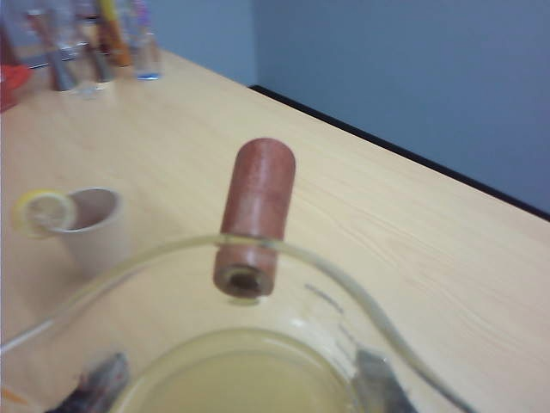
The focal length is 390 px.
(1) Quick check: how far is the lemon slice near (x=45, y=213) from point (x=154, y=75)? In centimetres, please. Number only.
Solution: 63.5
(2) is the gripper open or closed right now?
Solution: it's open
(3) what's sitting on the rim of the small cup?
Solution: there's a slice of lemon on the rim of the cup.
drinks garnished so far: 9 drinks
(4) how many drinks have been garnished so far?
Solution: 9 drinks have been garnished so far.
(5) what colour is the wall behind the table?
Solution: the wall is a blue-grey colour.
